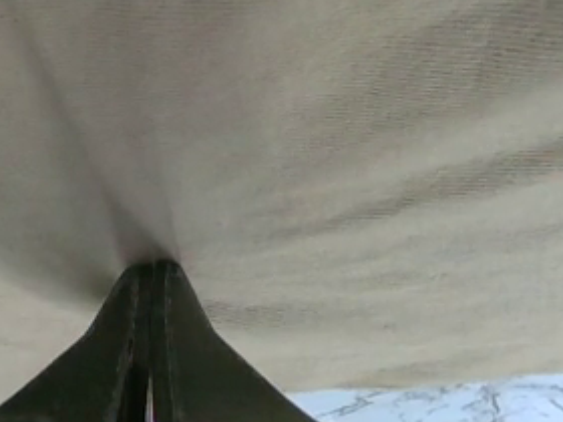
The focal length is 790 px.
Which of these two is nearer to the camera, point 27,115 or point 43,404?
point 43,404

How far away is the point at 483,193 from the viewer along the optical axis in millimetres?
129

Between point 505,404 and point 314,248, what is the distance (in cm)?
9.2

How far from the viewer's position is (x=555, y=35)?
0.332 ft

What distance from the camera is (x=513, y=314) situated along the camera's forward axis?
162 millimetres

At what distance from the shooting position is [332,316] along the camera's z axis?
0.531 ft

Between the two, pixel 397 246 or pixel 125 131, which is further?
pixel 397 246

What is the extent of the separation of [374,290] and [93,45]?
0.077 metres

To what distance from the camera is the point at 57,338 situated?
17.4 centimetres

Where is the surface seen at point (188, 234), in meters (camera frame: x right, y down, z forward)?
(-0.016, 0.004, 0.137)

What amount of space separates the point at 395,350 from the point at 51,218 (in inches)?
3.20

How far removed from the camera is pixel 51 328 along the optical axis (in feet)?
0.557

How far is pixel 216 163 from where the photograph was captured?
0.121m

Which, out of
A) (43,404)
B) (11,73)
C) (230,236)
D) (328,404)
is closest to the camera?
(43,404)

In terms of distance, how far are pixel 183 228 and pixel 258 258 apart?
0.016m

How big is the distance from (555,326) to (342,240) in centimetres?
5.6

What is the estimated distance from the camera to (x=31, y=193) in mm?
127

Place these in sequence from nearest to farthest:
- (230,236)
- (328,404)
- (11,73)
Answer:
1. (11,73)
2. (230,236)
3. (328,404)

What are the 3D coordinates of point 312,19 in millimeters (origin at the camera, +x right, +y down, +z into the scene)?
(4, -24, 98)

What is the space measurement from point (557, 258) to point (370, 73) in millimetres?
60

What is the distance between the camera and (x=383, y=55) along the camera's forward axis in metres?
0.104

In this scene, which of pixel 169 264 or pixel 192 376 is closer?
pixel 192 376

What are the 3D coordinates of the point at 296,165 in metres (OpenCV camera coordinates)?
(0.002, -0.007, 0.121)
